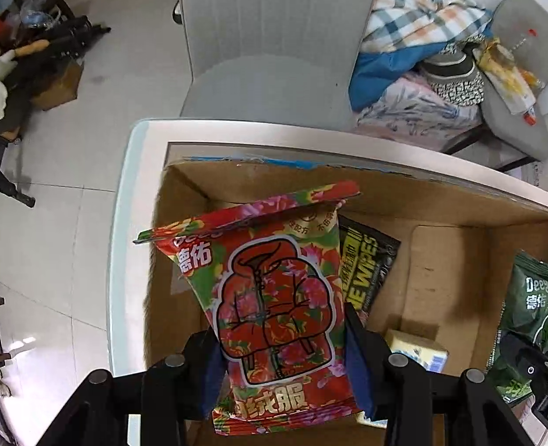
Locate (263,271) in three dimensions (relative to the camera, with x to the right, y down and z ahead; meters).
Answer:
(-0.004, 0.019, 0.108)

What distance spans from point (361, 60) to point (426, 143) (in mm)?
558

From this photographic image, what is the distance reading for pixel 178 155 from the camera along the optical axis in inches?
10.43

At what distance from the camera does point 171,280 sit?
6.68 inches

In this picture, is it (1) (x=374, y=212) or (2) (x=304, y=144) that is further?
(2) (x=304, y=144)

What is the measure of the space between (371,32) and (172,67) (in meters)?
0.930

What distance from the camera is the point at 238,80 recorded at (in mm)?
566

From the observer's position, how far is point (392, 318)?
0.785ft

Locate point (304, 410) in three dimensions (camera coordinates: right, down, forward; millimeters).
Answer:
(13, 87, 103)

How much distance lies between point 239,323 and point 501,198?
0.202 metres

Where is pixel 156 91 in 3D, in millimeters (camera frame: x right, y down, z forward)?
(-529, -595, 1027)

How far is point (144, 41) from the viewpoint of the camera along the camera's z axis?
1.062 meters

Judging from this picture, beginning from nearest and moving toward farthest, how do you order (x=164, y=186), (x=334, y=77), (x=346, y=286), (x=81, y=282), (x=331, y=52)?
(x=164, y=186) < (x=346, y=286) < (x=331, y=52) < (x=334, y=77) < (x=81, y=282)

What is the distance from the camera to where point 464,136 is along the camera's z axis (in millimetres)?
799

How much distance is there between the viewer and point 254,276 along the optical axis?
0.355 ft

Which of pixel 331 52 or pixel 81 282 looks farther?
pixel 81 282

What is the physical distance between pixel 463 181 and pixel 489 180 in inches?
1.95

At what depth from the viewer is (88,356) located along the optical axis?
2.955 feet

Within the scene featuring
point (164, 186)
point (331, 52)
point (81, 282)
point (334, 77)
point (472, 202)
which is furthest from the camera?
point (81, 282)

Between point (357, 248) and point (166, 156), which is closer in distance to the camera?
point (357, 248)

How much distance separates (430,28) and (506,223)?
576 mm

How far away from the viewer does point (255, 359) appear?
107mm

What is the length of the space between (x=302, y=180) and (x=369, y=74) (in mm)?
629
